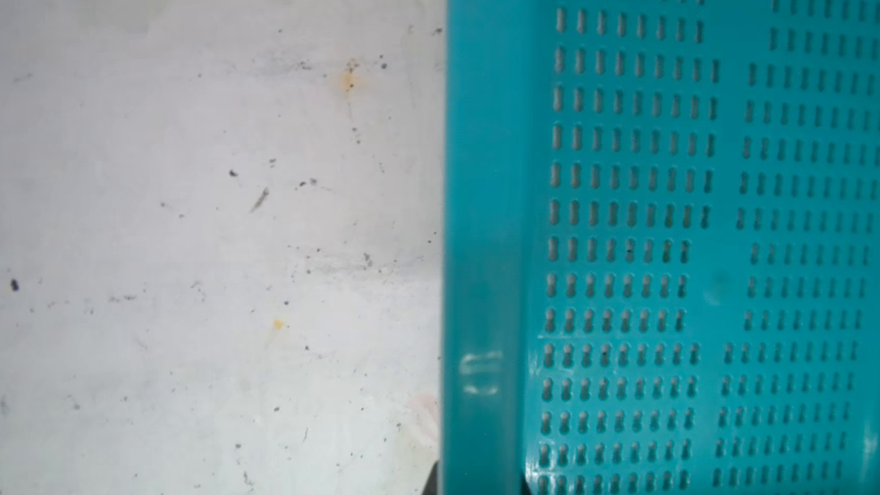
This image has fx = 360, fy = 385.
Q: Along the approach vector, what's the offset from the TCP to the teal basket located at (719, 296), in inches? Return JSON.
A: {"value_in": 2.8}
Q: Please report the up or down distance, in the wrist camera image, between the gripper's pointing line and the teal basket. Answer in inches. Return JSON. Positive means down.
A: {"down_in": -0.4}
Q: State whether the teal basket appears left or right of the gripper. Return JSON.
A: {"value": "right"}
